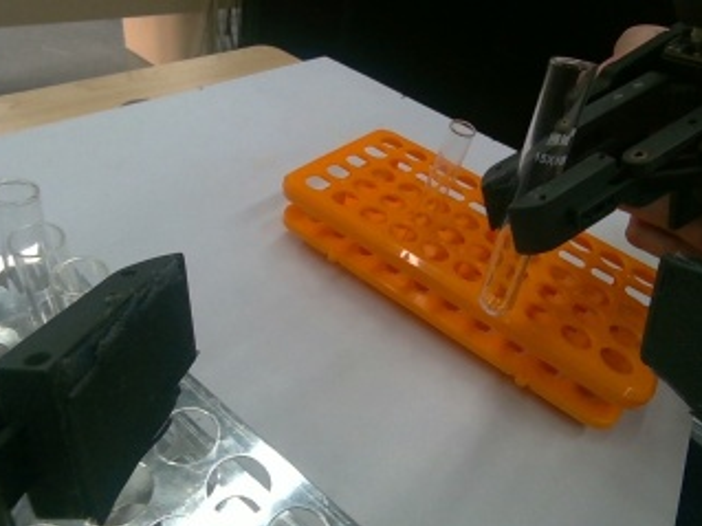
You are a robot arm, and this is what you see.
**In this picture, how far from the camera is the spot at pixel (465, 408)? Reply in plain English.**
The camera is 10.2 inches from the spot at pixel (465, 408).

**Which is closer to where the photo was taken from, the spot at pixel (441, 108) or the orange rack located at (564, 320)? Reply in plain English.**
I'd say the orange rack located at (564, 320).

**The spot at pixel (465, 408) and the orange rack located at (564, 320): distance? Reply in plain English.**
I get 2.8 inches.

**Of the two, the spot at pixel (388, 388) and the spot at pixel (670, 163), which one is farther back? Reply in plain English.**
The spot at pixel (388, 388) is further away.

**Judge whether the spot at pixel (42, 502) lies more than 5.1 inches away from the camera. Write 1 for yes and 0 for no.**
0

